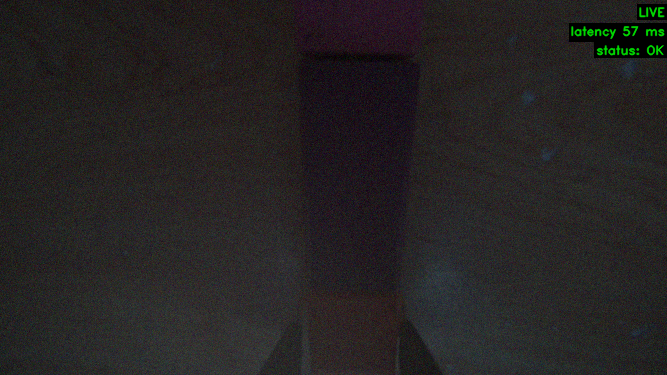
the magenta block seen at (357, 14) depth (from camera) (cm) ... 5.5
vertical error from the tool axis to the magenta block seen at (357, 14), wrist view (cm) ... 9.7 up
